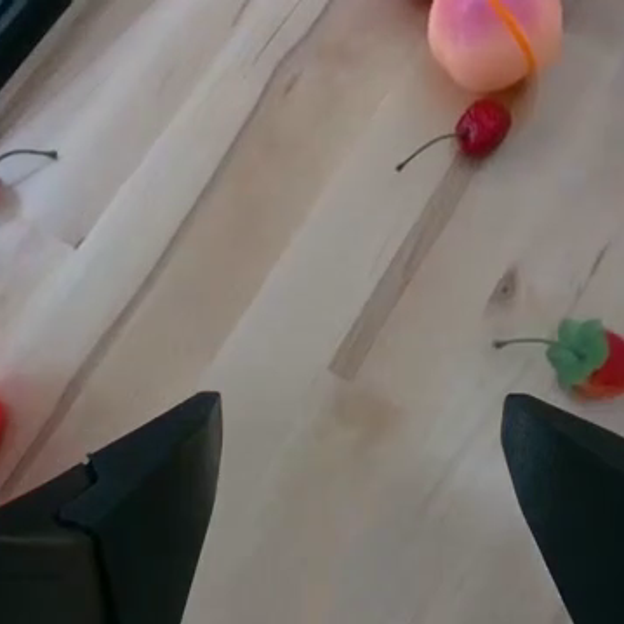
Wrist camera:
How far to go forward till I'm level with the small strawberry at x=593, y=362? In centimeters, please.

~9.6 cm

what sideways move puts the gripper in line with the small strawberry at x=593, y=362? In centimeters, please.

9.5 cm right

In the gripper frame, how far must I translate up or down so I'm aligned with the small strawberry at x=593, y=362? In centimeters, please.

3.2 cm down

